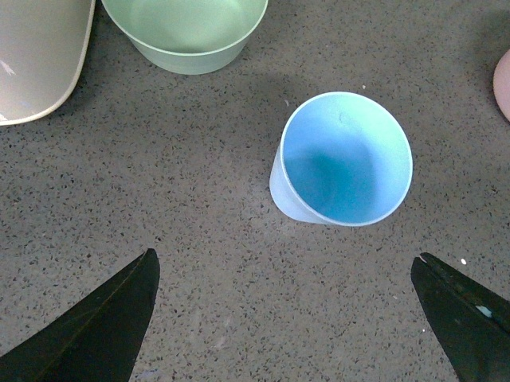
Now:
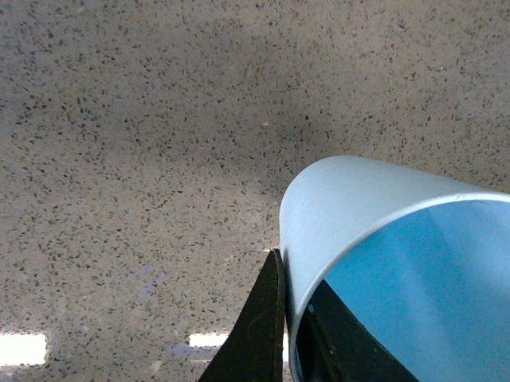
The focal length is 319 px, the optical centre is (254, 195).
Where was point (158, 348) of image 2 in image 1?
out of view
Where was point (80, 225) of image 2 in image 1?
[283, 353]
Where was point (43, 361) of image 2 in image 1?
out of view
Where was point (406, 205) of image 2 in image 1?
moved
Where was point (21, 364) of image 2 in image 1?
out of view
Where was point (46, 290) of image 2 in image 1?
out of view
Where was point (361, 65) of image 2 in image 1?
[471, 220]
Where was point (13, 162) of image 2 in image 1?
[236, 303]
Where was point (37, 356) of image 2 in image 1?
out of view
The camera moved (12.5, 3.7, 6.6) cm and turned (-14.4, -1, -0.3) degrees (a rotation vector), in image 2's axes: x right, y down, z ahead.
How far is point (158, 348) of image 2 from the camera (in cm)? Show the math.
Same point in image 1: out of view, so can't triangulate
Depth ≈ 19.1 cm
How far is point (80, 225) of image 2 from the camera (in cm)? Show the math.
Same point in image 1: (283, 353)
Lens distortion: small
Corrected for the turn = (283, 353) rotated by (14.4, 1, 0.3) degrees = (285, 263)
Parallax in x = 285 - 80 = 205 px
Pixels from centre = 285 - 254 = 31 px
Depth = (focal length * move right - pixels from centre * move ahead) / parallax = (319 * 12.5 - 31 * 6.6) / 205 = (3987.5 - 204.6) / 205 = 3782.9 / 205 = 18.5 cm
